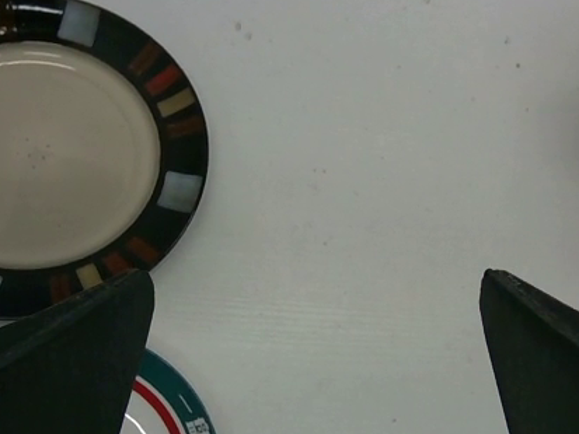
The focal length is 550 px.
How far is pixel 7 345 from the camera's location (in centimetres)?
9.6

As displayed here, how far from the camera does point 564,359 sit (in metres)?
0.09

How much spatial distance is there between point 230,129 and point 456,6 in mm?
258

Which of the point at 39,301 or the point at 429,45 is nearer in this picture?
the point at 39,301

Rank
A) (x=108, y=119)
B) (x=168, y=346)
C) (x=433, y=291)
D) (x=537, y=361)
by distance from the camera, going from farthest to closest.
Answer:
(x=433, y=291)
(x=108, y=119)
(x=168, y=346)
(x=537, y=361)

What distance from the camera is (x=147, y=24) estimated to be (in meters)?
0.43

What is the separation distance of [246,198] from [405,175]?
0.13 m

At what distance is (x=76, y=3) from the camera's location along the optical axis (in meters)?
0.39

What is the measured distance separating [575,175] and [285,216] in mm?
281

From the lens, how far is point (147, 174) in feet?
1.25

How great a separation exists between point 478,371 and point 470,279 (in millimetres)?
72

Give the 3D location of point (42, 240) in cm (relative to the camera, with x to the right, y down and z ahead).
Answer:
(-15.4, 1.5, 35.6)

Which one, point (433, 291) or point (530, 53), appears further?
point (530, 53)

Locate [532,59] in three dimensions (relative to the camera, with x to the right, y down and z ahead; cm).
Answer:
(23.5, -15.3, 51.1)

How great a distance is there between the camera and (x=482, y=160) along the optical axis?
464mm

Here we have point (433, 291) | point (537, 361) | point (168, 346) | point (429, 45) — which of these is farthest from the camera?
point (429, 45)

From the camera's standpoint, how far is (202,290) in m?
0.38

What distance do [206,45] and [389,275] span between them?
22.7cm

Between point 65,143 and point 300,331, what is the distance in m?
0.20

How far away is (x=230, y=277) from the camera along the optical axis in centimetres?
38.6

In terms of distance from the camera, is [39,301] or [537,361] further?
[39,301]

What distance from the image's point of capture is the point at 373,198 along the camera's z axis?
1.408 feet

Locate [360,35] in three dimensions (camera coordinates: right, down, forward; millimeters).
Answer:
(62, -157, 470)
